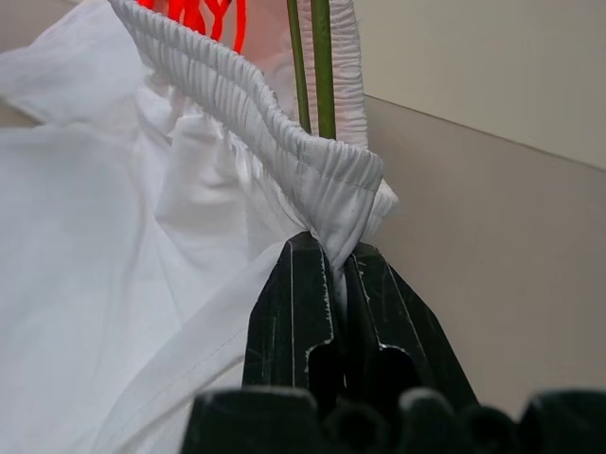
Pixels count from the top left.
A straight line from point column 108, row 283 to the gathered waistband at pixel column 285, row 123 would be 16.4 cm long.
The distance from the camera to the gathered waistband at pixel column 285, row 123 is 7.8 cm.
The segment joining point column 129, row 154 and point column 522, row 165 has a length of 31.7 cm.
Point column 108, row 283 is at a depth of 19.8 cm.
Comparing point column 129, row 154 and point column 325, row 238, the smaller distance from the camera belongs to point column 325, row 238.
